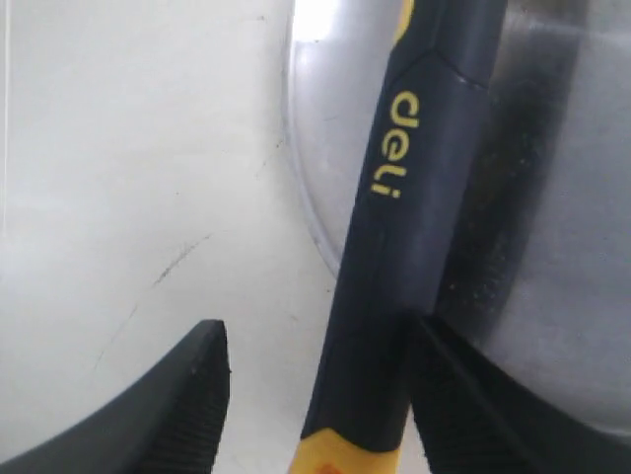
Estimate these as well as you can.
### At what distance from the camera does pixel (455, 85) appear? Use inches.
Its depth is about 4.4 in.

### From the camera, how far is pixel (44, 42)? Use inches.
Estimated at 17.1 in.

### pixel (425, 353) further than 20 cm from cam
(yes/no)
No

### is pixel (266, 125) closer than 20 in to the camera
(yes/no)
Yes

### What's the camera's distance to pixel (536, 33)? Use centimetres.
Looks like 13.6 cm.

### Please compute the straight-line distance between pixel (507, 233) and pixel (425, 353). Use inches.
Just about 2.2 in.

